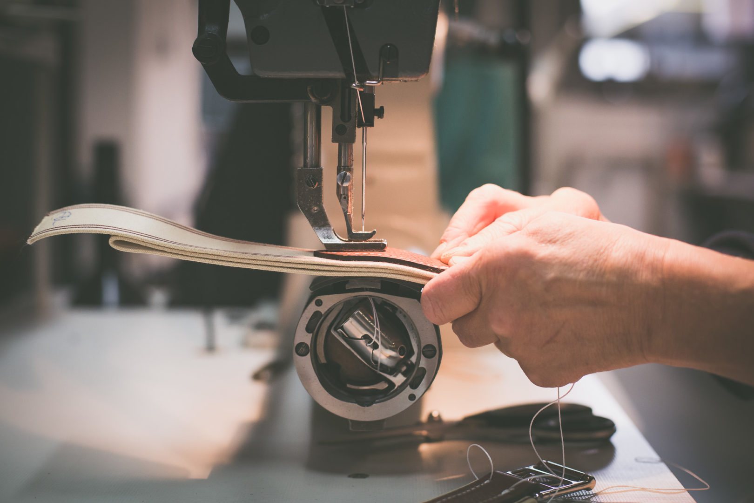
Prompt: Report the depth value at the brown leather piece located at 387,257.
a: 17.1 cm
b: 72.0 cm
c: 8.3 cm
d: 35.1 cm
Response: d

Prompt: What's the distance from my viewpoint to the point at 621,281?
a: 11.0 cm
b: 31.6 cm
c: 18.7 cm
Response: b

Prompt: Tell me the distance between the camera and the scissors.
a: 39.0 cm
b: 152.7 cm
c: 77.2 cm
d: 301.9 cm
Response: a

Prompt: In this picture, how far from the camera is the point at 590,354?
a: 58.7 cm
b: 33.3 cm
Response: b

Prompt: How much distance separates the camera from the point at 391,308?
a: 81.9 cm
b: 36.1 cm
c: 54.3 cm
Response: b

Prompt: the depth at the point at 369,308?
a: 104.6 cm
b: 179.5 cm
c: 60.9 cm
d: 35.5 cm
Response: d

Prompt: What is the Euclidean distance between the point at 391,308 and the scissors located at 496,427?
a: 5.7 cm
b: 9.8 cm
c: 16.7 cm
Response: b

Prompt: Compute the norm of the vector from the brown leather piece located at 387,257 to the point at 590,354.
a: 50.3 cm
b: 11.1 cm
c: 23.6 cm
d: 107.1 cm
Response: b

